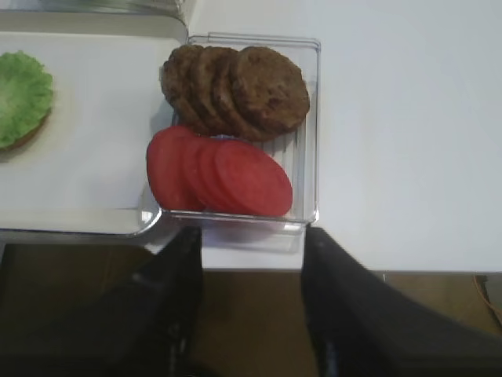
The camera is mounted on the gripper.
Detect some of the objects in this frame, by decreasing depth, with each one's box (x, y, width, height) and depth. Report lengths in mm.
green lettuce: [0, 51, 53, 97], 390 mm
clear plastic tray: [166, 33, 155, 199], 385 mm
brown meat patty: [0, 110, 51, 42], 379 mm
white tray: [0, 12, 187, 224], 377 mm
brown meat patty: [230, 47, 80, 87], 360 mm
brown meat patty: [191, 47, 44, 88], 347 mm
brown meat patty: [212, 51, 66, 90], 337 mm
brown meat patty: [161, 46, 51, 89], 337 mm
red tomato slice: [214, 141, 79, 75], 334 mm
red tomato slice: [183, 137, 41, 73], 316 mm
red tomato slice: [198, 139, 48, 75], 308 mm
red tomato slice: [147, 126, 58, 84], 307 mm

